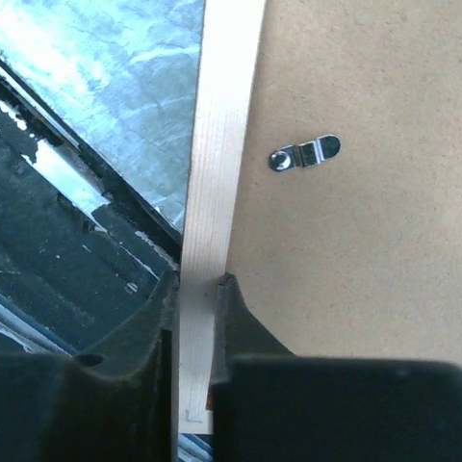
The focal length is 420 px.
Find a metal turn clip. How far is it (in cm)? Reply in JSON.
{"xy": [305, 154], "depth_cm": 13.2}
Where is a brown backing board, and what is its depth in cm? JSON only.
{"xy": [424, 249], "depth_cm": 15.0}
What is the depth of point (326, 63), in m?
0.122
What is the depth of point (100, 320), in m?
0.170
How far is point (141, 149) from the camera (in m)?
0.142
